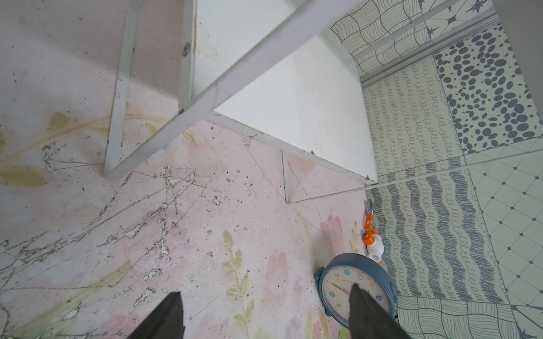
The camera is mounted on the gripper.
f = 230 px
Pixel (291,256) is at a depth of 39.6 cm.
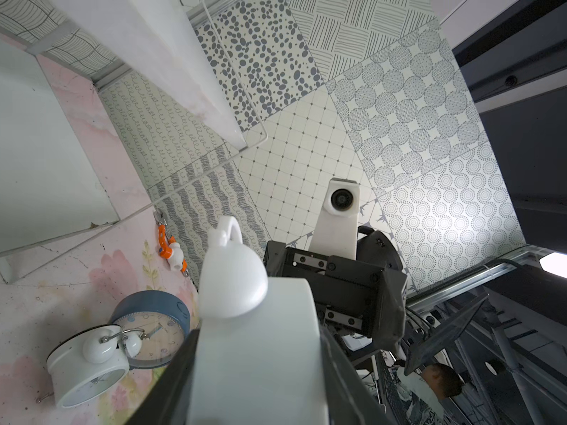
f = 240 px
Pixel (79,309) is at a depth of 33.2 cm.
